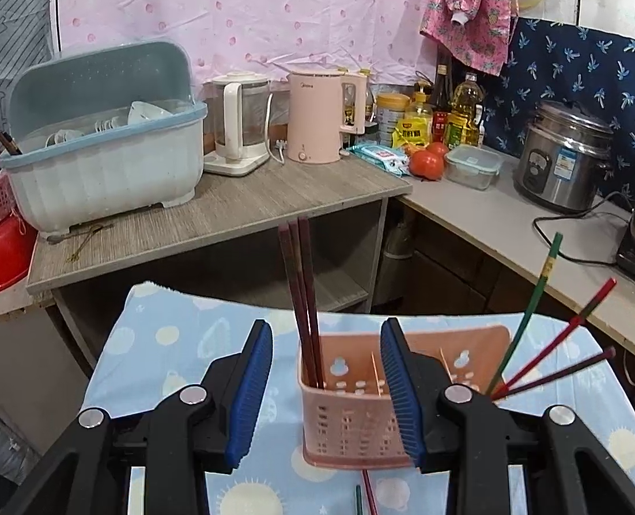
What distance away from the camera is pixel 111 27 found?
582 millimetres

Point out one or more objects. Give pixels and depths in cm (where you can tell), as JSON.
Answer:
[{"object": "blue patterned cloth", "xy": [168, 355], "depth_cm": 41.8}, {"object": "rice cooker", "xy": [561, 161], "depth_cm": 69.6}, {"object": "blue dish rack", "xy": [105, 161], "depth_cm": 51.1}, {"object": "dark chopstick", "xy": [563, 373]}, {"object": "pink utensil caddy", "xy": [354, 407], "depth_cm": 25.1}, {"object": "wooden counter", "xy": [221, 223], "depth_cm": 61.4}]

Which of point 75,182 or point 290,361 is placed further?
point 75,182

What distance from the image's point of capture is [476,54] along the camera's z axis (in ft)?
3.302

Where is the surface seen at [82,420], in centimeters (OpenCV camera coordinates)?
(-5.6, 4.0, 6.4)

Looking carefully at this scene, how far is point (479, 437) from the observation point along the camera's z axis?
62 millimetres

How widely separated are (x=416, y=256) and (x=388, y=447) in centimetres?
76.3

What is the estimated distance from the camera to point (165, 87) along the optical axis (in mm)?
661

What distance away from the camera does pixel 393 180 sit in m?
0.816

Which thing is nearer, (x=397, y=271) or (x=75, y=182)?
(x=75, y=182)

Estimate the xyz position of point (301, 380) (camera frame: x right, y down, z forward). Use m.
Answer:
(-0.012, 0.092, 0.256)

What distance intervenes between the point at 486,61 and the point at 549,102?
39.1 cm

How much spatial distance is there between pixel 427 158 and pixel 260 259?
1.927ft

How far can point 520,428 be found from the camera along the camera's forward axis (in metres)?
0.069

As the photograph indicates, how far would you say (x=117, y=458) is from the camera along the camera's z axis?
0.213 ft

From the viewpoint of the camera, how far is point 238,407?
81mm

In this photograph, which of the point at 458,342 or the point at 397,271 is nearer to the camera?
the point at 458,342

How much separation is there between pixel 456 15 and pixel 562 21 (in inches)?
16.57
